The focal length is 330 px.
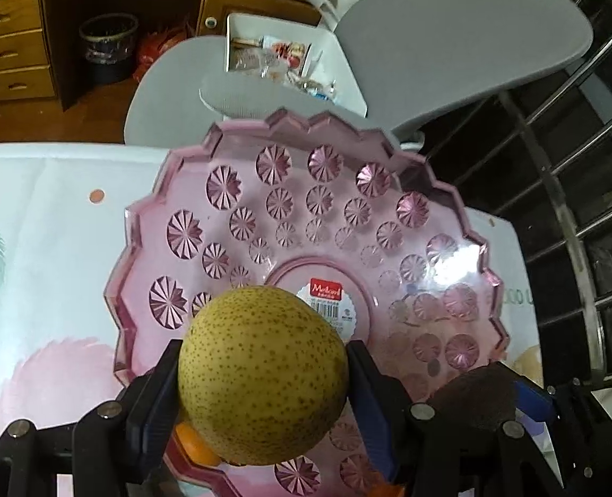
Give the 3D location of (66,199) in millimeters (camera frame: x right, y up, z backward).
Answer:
(-184, 41, -202)

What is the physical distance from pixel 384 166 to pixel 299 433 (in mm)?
221

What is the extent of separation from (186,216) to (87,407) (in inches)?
5.57

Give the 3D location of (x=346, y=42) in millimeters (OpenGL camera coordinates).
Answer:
(101, 445, -604)

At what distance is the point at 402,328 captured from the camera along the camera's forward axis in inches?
10.09

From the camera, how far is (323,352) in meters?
0.10

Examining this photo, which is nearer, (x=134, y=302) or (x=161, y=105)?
(x=134, y=302)

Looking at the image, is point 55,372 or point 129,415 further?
point 55,372

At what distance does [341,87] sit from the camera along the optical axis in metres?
0.61

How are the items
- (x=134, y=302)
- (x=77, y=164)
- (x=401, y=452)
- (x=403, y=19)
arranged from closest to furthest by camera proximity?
(x=401, y=452) → (x=134, y=302) → (x=77, y=164) → (x=403, y=19)

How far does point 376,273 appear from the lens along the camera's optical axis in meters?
0.27

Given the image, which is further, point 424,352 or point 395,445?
point 424,352

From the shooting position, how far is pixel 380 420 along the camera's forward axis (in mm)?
77

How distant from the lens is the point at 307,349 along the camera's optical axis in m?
0.09

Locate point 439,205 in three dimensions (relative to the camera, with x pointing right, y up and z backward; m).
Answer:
(0.114, 0.037, -0.261)

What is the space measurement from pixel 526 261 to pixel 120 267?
615 millimetres

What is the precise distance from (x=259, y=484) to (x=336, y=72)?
70.5cm

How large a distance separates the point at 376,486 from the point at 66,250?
0.852ft

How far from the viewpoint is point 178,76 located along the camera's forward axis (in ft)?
1.82

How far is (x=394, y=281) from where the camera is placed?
0.27 metres

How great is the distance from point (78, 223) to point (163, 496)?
20.0 cm

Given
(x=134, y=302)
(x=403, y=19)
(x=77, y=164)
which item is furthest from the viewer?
(x=403, y=19)

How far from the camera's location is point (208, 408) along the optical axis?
83 millimetres
